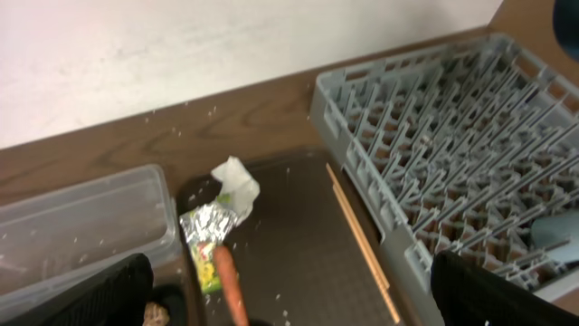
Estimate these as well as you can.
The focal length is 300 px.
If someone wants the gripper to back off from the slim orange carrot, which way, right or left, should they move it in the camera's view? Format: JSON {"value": "right"}
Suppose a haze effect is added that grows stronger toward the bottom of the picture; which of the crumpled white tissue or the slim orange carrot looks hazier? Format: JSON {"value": "the slim orange carrot"}
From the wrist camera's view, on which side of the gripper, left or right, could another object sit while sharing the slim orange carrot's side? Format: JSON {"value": "left"}
